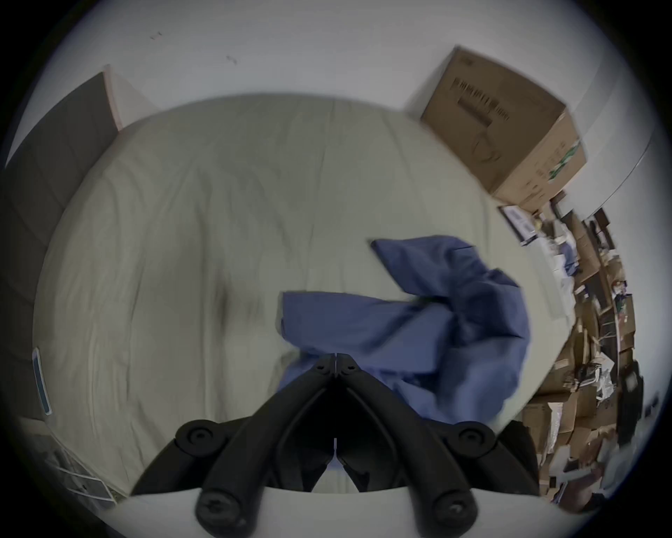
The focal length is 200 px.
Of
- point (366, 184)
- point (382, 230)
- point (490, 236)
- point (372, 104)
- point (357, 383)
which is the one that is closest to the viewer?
point (357, 383)

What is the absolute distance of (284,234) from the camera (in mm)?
276

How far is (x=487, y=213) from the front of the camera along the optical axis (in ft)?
1.536

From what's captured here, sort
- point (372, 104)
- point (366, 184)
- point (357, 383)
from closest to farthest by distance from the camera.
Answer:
1. point (357, 383)
2. point (366, 184)
3. point (372, 104)

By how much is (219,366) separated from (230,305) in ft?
0.246

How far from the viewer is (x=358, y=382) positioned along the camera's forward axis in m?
0.076

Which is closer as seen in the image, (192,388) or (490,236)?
(192,388)

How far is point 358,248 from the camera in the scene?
0.294m

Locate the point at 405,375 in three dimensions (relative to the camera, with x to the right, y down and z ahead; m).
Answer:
(0.081, 0.123, 0.202)

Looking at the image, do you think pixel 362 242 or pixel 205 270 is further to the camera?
pixel 362 242

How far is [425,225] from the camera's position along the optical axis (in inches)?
14.04

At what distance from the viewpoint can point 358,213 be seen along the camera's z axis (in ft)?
1.068

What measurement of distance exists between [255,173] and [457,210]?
0.458 m

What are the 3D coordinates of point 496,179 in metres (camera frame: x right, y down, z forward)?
(0.567, -0.319, 0.504)

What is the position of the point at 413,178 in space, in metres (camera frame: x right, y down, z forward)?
(0.185, -0.221, 0.424)

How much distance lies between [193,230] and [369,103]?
2.823 feet

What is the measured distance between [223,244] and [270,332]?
0.458 feet

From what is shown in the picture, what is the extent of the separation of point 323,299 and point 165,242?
10.05 inches

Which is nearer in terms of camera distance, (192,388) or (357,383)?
(357,383)

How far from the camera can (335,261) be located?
0.276m

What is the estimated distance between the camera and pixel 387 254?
0.290 meters

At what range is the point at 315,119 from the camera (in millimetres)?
464

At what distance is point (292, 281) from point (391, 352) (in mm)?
148
